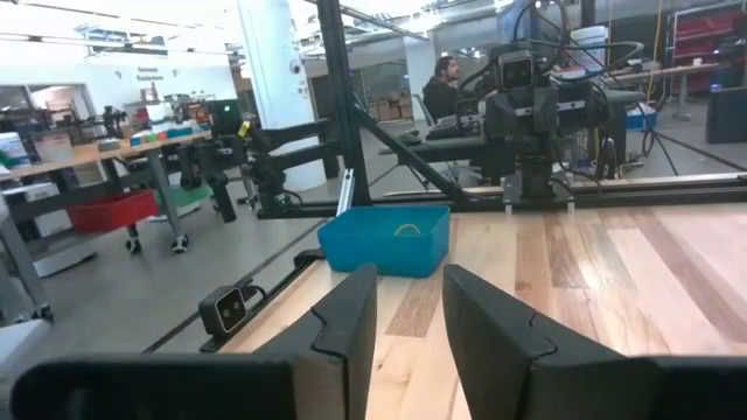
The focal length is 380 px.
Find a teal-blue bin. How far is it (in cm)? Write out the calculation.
Location: (390, 237)
Edge pixels: (320, 242), (448, 242)
Apparent size = 448 - 320 = 128 px
True size ≈ 19.1 cm
Distance from the camera = focal length × true size / apparent size = 380 × 19.1 / 128 = 56.7 cm
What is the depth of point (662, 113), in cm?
401.6
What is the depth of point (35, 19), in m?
3.71
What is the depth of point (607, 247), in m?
0.53
